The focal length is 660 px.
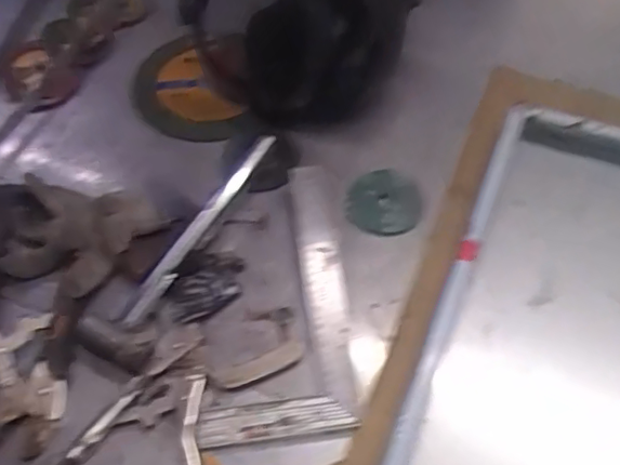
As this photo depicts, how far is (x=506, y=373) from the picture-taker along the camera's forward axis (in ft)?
2.098

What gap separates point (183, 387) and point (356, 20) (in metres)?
0.467

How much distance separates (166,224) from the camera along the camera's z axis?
73.0 cm

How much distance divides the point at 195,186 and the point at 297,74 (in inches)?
7.31

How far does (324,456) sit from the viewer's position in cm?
60.4

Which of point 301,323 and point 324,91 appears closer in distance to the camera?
point 301,323

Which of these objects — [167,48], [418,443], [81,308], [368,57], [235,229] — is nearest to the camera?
[418,443]

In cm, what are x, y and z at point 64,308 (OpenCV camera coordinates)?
(-25.4, 7.9, 68.9)

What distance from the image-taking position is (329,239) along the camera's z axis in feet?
2.390

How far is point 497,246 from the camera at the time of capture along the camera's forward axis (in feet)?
2.335

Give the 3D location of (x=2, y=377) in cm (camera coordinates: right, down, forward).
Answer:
(-29.5, 14.0, 64.2)

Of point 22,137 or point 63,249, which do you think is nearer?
point 63,249

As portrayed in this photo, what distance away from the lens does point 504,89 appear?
0.799 meters

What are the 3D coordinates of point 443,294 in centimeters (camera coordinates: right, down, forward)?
(13.4, 6.3, 66.1)

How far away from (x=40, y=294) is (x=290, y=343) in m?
0.275

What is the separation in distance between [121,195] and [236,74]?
0.235 metres

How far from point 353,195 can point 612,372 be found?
335 millimetres

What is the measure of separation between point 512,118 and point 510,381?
321mm

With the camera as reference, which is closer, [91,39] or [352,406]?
[352,406]

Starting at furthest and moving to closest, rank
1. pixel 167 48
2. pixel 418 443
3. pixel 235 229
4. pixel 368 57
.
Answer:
pixel 167 48 → pixel 368 57 → pixel 235 229 → pixel 418 443

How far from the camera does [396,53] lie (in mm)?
842

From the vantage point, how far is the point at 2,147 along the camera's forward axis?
85.4 centimetres

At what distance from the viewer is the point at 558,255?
719 millimetres
